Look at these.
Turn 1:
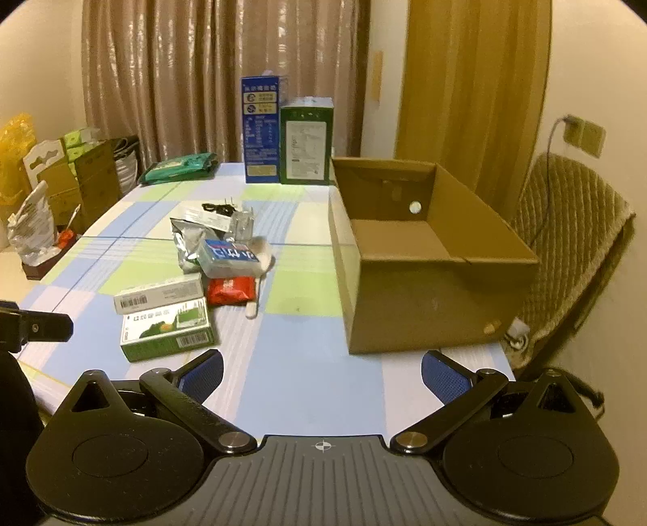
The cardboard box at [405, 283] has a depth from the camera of 0.27 m.
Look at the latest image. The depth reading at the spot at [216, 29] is 1.11 m.
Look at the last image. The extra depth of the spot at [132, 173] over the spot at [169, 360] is 1.12 m.
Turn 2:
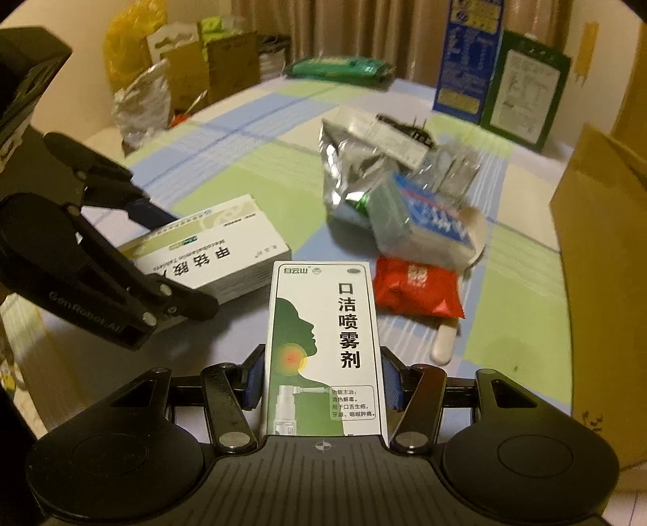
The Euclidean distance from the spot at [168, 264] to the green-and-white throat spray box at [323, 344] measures 0.12 m.
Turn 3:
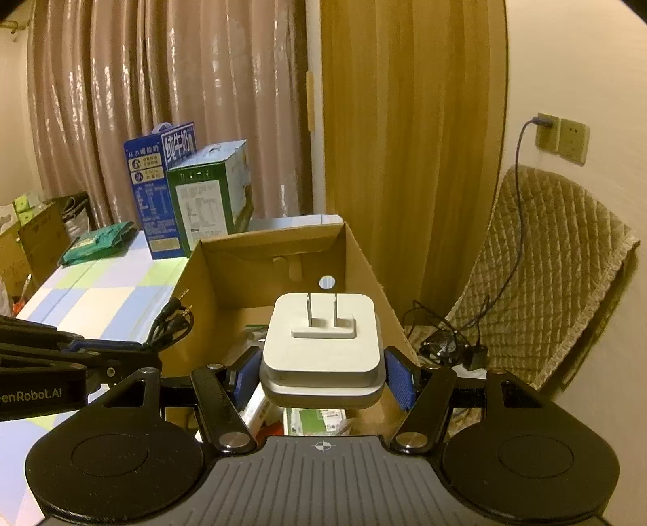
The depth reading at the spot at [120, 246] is 0.65 m.
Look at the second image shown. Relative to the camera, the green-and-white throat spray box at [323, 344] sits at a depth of 0.13 m.
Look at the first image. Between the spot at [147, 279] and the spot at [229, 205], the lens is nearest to the spot at [147, 279].
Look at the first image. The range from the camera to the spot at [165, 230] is 0.55 m.
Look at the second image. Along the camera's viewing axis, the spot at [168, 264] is 0.17 m out.
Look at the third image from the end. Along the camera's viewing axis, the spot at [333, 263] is 0.48 m out.
